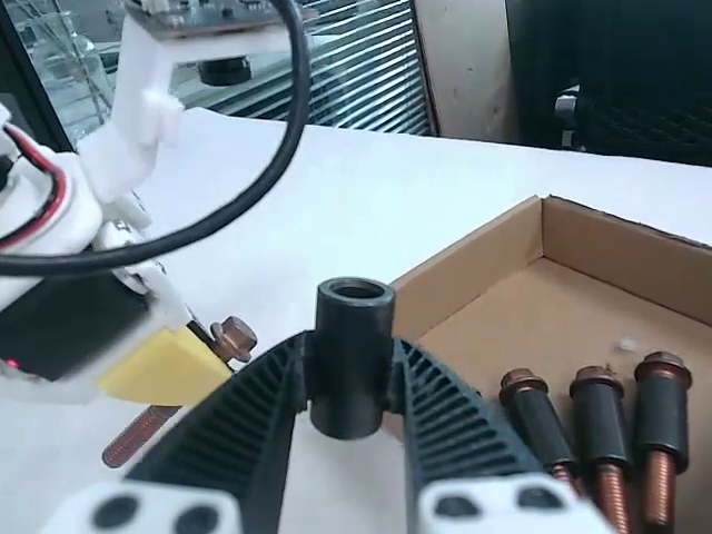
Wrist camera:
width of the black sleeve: 2 cm.
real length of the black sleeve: 4 cm.
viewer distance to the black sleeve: 12 cm.
